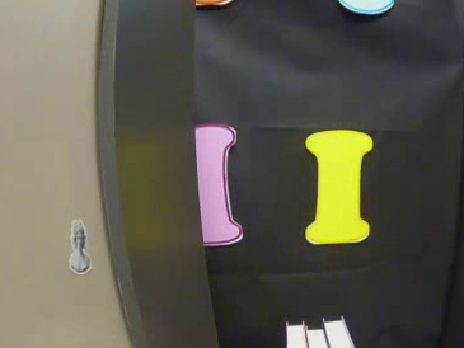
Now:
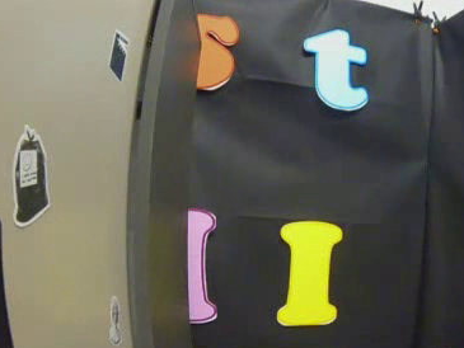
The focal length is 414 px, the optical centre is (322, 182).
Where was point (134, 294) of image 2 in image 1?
[104, 215]
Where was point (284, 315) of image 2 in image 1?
[313, 233]
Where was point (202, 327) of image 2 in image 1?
[223, 249]
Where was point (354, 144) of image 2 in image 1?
[382, 48]
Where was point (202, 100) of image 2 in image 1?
[208, 15]
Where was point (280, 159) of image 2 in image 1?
[302, 69]
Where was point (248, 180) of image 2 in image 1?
[269, 91]
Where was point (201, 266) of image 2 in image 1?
[222, 183]
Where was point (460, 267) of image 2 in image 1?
out of view
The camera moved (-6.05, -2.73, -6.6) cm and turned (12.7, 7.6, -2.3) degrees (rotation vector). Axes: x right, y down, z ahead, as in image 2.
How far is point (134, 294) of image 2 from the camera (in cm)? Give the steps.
Same point in image 1: (104, 215)
Lens distortion: too large to triangulate
Estimated depth ≈ 36.2 cm
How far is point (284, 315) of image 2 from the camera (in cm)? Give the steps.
Same point in image 1: (313, 233)
Lens distortion: too large to triangulate
Estimated depth ≈ 98.7 cm
